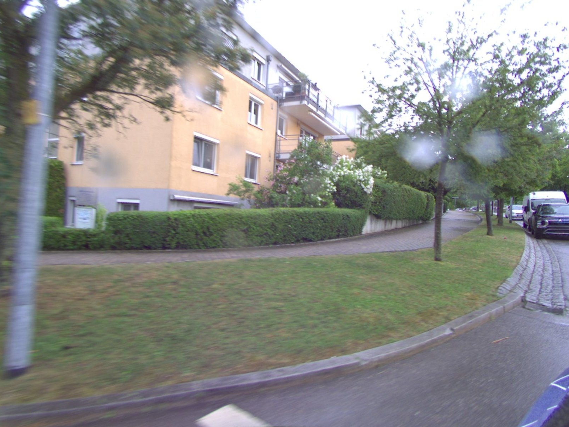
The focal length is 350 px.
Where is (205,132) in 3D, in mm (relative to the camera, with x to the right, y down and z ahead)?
(-3274, -3214, 14462)

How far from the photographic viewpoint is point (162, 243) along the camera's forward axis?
10.1 metres

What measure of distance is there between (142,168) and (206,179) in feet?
8.28

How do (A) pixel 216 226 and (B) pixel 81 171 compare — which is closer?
(A) pixel 216 226

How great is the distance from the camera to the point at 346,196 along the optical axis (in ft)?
47.6

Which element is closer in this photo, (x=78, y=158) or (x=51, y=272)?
(x=51, y=272)

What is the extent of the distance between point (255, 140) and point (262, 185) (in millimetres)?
2264

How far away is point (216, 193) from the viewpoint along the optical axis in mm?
15237

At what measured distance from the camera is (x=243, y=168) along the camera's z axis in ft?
55.7

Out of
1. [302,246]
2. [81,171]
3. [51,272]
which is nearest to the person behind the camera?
[51,272]

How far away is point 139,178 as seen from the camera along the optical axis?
44.7 ft

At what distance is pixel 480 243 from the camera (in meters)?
11.0

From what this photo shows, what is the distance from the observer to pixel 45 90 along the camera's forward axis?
3119mm

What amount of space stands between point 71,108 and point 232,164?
10.4m

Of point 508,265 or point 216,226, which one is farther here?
point 216,226

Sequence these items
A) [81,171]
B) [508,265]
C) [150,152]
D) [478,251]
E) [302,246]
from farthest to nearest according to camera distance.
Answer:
[81,171] > [150,152] > [302,246] > [478,251] > [508,265]

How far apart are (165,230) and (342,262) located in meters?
5.50

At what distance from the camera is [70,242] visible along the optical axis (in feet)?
32.3

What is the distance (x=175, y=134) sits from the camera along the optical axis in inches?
514

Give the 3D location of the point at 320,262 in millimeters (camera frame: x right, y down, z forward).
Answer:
(707, 902, 6880)

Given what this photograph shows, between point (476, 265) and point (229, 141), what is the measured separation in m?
11.5

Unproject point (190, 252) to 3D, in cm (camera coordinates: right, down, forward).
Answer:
(-258, 101, 959)

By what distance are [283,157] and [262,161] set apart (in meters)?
1.51
